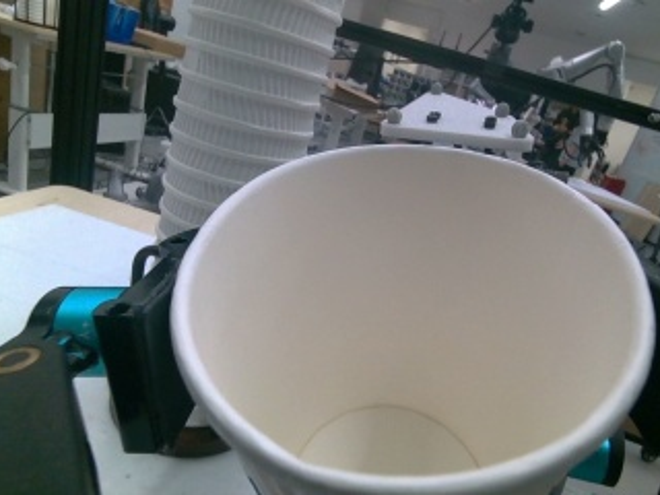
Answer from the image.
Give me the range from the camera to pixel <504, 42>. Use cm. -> 91.1cm
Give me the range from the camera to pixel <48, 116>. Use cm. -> 194.5cm
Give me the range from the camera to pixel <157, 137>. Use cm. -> 361.5cm
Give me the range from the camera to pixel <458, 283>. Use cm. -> 10.5cm
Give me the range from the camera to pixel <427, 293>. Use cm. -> 11.1cm
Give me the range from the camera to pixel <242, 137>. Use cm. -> 22.7cm
